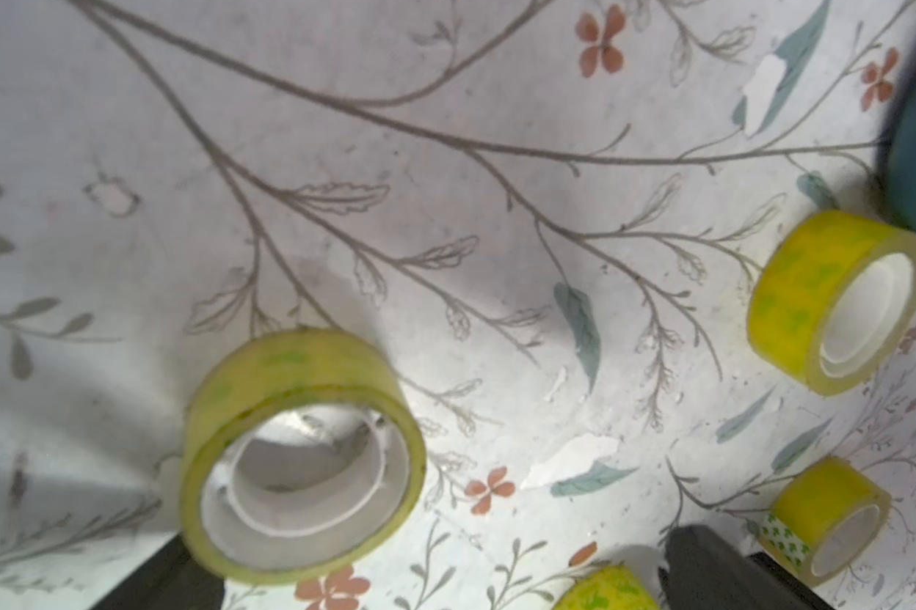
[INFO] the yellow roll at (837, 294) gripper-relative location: Right 9.9cm; up 2.6cm; forward 5.0cm
